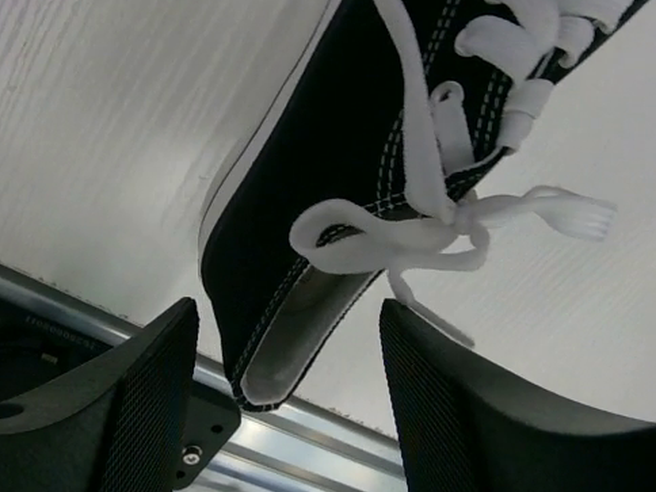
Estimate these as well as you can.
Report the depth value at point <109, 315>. Approximately 9.5 inches.
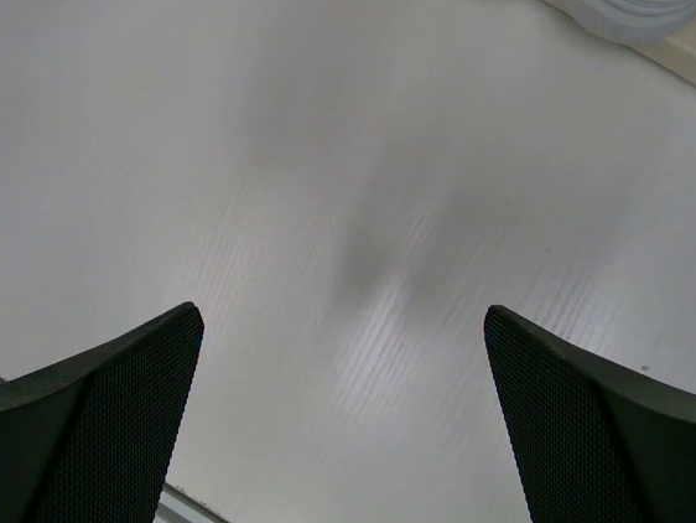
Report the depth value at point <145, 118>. Approximately 12.8 inches.
